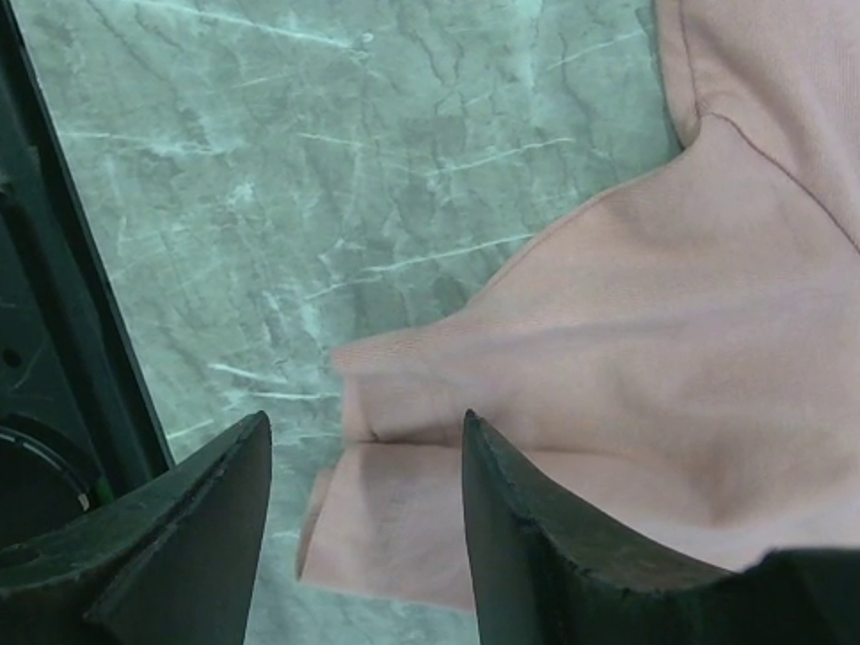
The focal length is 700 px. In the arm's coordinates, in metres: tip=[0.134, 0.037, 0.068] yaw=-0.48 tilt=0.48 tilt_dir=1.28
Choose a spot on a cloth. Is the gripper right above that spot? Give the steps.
Cloth: pixel (711, 349)
Going straight down, the gripper lands at: (391, 327)
Error right in the image ≈ 0.092 m
Error up in the image ≈ -0.003 m
Image right, in the arm's axes = (cos(yaw), sin(yaw)) = (cos(-0.48), sin(-0.48)) = (0.887, -0.462)
Image up, in the arm's axes = (-sin(yaw), cos(yaw)) = (0.462, 0.887)
Move = error right × image right + error up × image up = 0.092 × (0.887, -0.462) + (-0.003) × (0.462, 0.887) = (0.080, -0.045) m
Goal = tip + move = (0.134, 0.037) + (0.080, -0.045) = (0.214, -0.008) m
Length of the move = √(0.080² + (-0.045)²) = 0.092 m
Lined up (within 0.02 m)? 0.092 ≥ 0.02, so no
